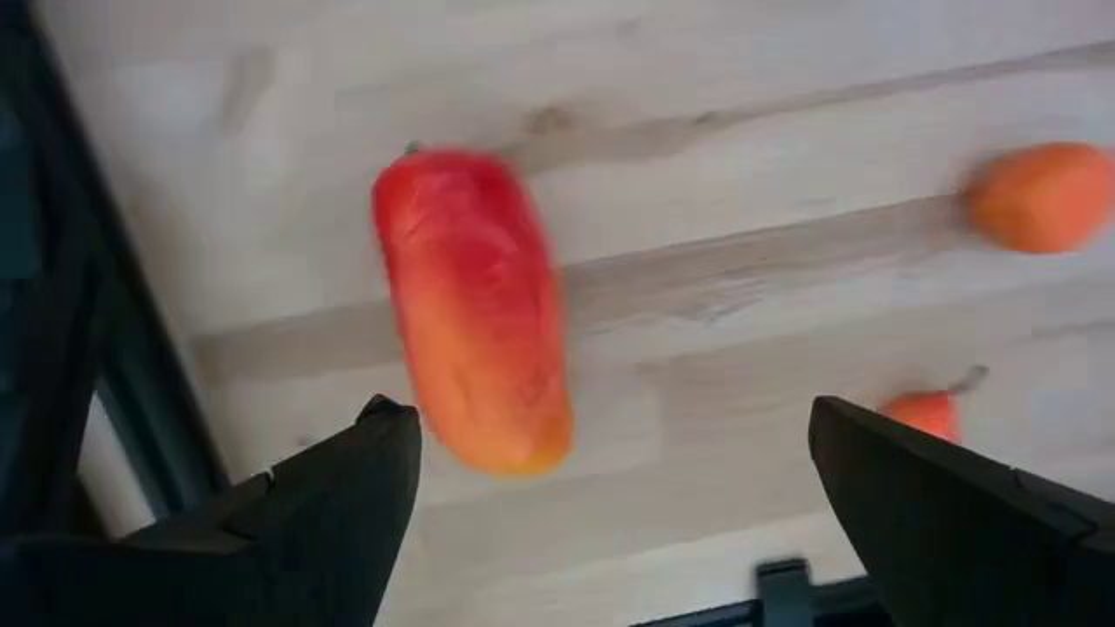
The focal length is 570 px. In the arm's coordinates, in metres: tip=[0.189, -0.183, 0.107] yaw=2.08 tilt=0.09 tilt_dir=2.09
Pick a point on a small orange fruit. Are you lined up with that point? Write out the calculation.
Small orange fruit: at (1042, 192)
Going straight down, the gripper lands at: (561, 266)
Gap right in the picture ~ 0.171 m
Gap up in the picture ~ 0.028 m
Picture right, in the arm's axes = (cos(yaw), sin(yaw)) = (cos(2.08), sin(2.08)) = (-0.487, 0.873)
Picture up, in the arm's axes = (-sin(yaw), cos(yaw)) = (-0.873, -0.487)
Move = gap right * picture right + gap up * picture up = 0.171 * (-0.487, 0.873) + 0.028 * (-0.873, -0.487) = (-0.108, 0.136) m
Goal = tip + move = (0.189, -0.183) + (-0.108, 0.136) = (0.081, -0.047) m
Distance to move = sqrt((-0.108)**2 + 0.136**2) = 0.174 m
Lined up (within 0.02 m)? 0.174 >= 0.02, so no
